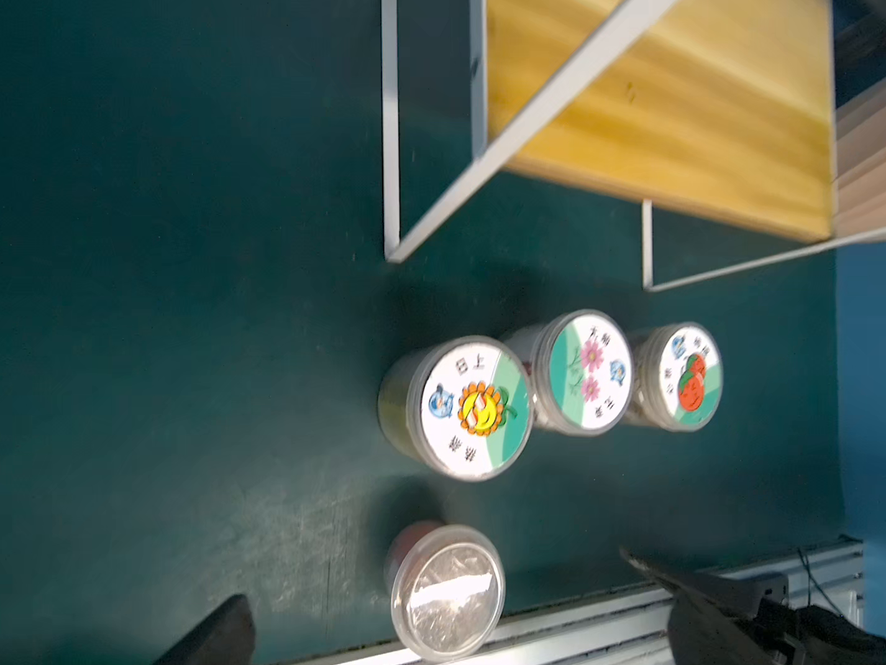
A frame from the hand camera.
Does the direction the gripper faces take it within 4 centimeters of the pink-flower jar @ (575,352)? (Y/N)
N.
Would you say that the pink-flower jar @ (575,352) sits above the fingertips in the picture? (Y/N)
Y.
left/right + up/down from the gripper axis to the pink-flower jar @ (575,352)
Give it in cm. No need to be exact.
right 8 / down 4
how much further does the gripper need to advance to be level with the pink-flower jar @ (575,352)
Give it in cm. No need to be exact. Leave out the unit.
20
